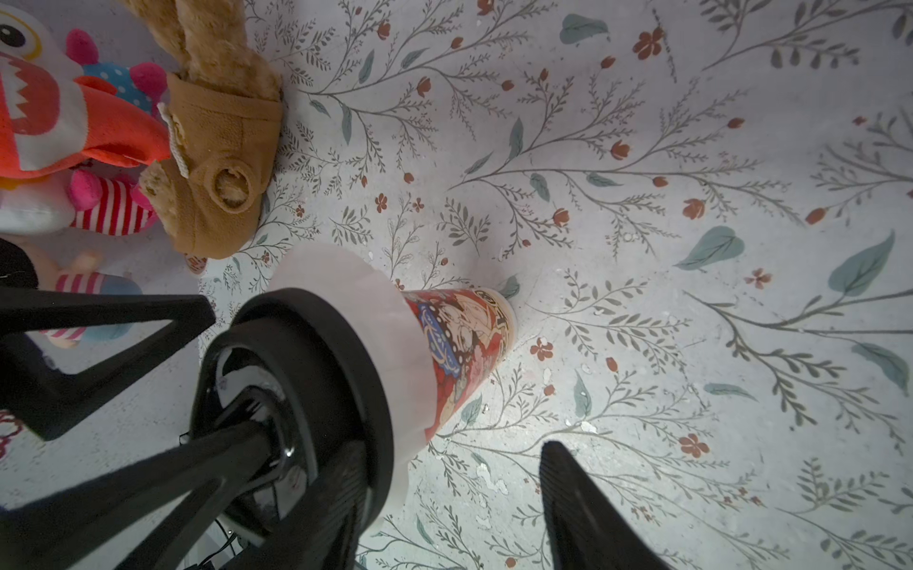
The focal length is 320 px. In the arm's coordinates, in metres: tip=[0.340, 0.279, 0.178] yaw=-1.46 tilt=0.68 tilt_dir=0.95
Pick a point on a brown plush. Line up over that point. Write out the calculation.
Brown plush: at (223, 108)
Spot straight below the gripper: (569, 347)
Offset right in the image ≈ -0.320 m
Offset up in the image ≈ 0.203 m
Image right, in the arm's axes = (cos(yaw), sin(yaw)) = (cos(-1.46), sin(-1.46)) = (0.111, -0.994)
Image up, in the arm's axes = (-sin(yaw), cos(yaw)) = (0.994, 0.111)
Move = offset right × image right + offset up × image up = -0.320 × (0.111, -0.994) + 0.203 × (0.994, 0.111) = (0.166, 0.341) m
Goal = tip + move = (0.340, 0.279) + (0.166, 0.341) = (0.506, 0.620) m
Length of the move = √(0.166² + 0.341²) = 0.379 m
Lined up before moving (within 0.02 m)? 0.379 ≥ 0.02, so no
